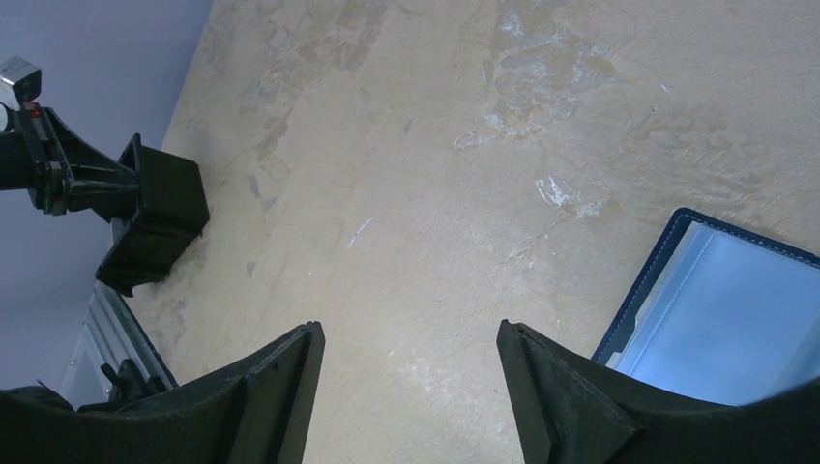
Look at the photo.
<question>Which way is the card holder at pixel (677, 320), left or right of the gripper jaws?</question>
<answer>right</answer>
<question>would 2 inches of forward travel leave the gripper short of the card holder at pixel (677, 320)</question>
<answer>nope</answer>
